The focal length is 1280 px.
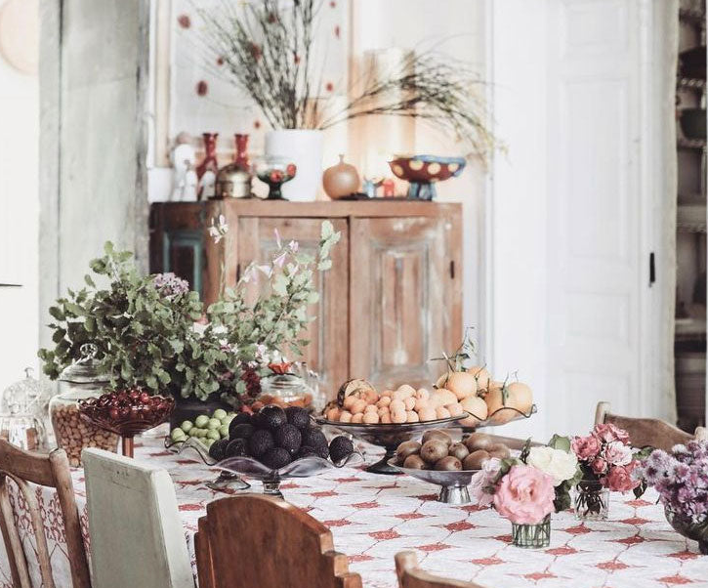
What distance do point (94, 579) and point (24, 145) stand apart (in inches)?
216

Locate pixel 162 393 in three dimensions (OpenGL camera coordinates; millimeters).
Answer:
(-474, -246, -3182)

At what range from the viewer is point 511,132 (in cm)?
572

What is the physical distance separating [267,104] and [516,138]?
113 cm

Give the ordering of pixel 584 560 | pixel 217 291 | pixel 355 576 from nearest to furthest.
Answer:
pixel 355 576 → pixel 584 560 → pixel 217 291

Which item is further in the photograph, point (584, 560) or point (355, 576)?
point (584, 560)

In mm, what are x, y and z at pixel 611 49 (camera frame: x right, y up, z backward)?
(1105, 1048, -5503)

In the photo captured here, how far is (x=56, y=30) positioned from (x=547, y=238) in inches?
91.6

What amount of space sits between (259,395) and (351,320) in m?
2.16

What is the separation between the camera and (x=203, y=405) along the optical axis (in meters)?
3.23

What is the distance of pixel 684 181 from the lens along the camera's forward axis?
613 centimetres

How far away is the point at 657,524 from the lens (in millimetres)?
2488

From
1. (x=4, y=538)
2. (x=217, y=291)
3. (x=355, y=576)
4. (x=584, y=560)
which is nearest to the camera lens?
(x=355, y=576)

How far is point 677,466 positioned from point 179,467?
4.32 ft

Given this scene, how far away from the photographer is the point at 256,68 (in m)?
5.83

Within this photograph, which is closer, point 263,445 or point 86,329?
point 263,445

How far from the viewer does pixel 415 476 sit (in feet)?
8.65

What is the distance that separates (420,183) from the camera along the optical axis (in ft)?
18.5

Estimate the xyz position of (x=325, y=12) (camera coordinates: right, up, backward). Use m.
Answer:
(-0.13, 1.34, -6.12)

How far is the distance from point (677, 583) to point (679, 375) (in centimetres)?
372

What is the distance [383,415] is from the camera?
115 inches

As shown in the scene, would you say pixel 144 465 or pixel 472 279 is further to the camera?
pixel 472 279

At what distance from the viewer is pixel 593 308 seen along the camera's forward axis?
5596 millimetres
